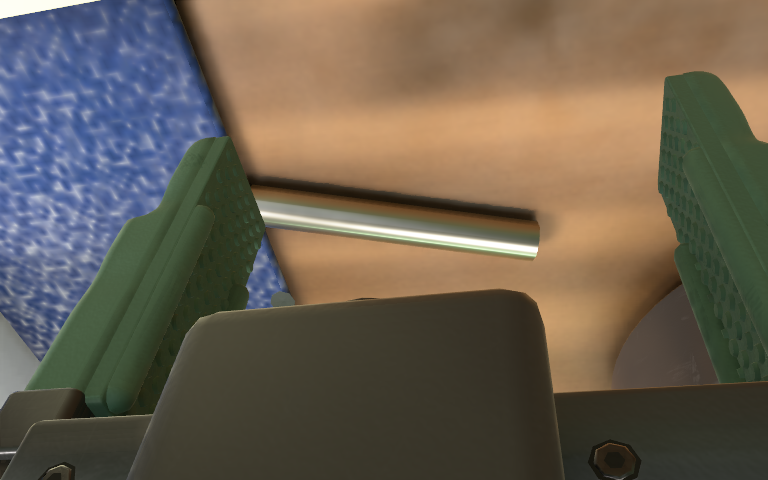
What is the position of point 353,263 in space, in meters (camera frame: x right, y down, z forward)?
(-0.012, 0.009, 0.259)

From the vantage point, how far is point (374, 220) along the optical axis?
229 millimetres

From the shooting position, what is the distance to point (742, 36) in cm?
19.1

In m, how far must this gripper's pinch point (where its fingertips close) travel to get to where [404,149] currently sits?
0.069

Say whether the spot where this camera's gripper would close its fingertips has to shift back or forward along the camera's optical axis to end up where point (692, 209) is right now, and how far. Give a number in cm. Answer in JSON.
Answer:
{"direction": "back", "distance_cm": 3.2}

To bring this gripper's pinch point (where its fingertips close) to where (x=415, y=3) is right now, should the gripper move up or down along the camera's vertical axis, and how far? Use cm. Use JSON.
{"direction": "up", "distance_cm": 4.9}

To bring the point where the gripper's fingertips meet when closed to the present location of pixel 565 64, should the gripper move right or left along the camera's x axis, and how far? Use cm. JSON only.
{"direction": "right", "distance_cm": 4.0}

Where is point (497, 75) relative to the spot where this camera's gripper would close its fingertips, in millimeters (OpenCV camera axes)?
(21, -31, 48)

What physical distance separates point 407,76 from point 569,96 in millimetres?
50

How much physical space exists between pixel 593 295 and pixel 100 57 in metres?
0.190

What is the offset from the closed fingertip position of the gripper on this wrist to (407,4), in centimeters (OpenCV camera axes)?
(-0.7, -4.8, 3.6)

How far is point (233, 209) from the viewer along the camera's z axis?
0.501 feet

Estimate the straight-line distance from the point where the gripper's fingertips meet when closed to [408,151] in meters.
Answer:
0.069

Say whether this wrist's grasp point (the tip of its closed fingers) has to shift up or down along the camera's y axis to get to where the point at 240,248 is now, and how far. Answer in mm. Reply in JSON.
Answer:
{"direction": "down", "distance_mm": 21}

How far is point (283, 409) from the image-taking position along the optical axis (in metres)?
0.050

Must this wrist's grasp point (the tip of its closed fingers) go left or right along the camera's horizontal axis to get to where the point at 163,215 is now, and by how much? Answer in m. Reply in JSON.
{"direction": "left", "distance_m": 0.057}

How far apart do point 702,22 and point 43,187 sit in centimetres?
21.8

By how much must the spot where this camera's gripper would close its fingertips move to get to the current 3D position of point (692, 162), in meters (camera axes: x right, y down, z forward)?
(0.039, 0.005, -0.040)

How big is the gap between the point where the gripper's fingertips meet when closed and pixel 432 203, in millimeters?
81

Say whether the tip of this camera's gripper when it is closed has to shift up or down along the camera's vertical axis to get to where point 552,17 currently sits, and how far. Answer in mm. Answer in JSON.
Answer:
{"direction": "up", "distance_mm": 44}
